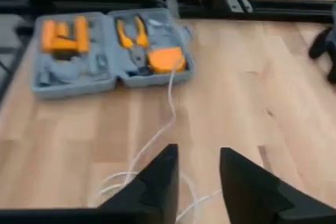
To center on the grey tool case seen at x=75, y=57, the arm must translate left.
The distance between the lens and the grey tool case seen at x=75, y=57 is 40.6 centimetres.
